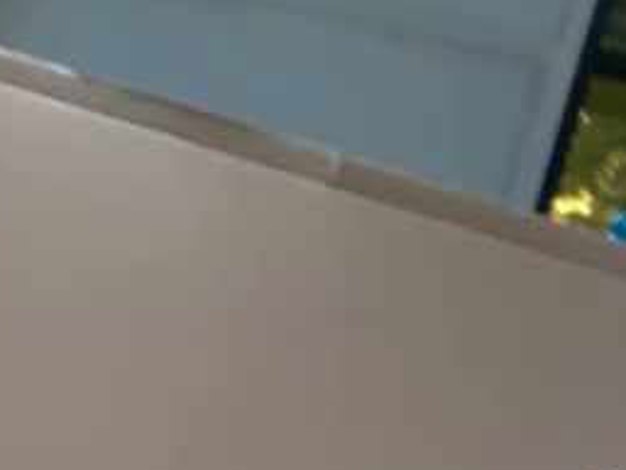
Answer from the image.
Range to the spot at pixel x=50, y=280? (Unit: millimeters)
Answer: Estimated at 781 mm.
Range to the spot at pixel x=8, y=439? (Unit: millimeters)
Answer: Estimated at 768 mm.
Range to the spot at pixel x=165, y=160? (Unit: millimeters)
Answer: Estimated at 792 mm.
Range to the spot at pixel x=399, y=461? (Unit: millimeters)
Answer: Estimated at 765 mm.
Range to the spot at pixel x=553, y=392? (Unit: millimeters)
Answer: Estimated at 770 mm.
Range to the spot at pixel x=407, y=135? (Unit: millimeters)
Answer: Estimated at 2617 mm.
